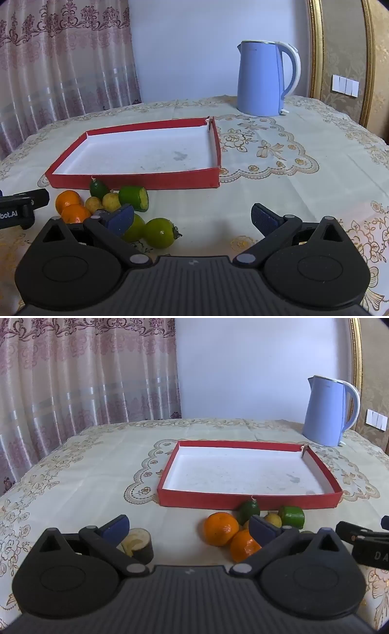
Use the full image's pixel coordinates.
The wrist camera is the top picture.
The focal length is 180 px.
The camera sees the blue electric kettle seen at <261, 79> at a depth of 46 centimetres.
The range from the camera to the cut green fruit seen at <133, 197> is 22 centimetres.
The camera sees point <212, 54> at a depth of 102 centimetres.
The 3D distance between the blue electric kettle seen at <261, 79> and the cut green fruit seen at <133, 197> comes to 46 centimetres.
